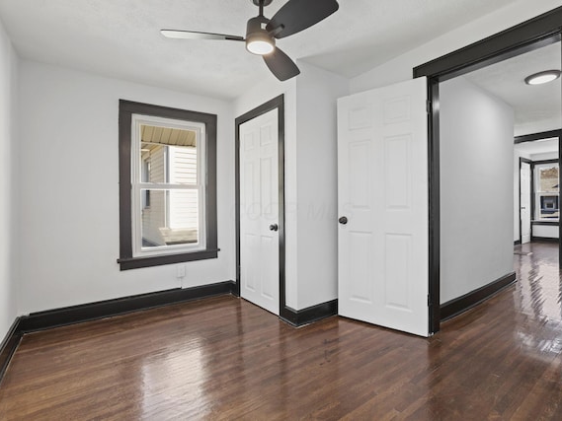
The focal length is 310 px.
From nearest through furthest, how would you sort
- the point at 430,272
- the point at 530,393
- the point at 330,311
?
the point at 530,393
the point at 430,272
the point at 330,311

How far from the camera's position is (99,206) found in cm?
326

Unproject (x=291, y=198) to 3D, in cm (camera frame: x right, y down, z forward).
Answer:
(11, -12, 304)

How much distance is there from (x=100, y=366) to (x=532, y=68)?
4781mm

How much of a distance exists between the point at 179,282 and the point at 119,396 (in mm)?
1865

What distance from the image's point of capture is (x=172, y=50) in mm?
2743

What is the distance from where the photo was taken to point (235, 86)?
357 cm

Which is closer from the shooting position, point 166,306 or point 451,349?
point 451,349

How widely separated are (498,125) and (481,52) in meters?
2.15

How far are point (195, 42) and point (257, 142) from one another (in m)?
1.21

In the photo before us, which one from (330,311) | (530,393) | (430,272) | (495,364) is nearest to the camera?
(530,393)

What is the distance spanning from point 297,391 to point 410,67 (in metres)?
2.73

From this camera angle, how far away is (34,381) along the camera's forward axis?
2113 millimetres

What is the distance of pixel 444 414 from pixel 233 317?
6.80ft

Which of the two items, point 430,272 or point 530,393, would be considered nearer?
point 530,393

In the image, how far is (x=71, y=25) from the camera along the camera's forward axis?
237cm

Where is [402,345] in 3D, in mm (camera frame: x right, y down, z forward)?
(972, 1080, 2444)

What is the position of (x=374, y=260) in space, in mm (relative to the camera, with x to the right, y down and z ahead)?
(883, 472, 2879)

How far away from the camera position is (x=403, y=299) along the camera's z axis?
8.83ft

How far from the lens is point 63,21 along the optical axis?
2.32m

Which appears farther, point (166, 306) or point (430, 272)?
point (166, 306)

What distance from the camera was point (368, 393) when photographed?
6.03 feet

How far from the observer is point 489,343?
8.02 feet
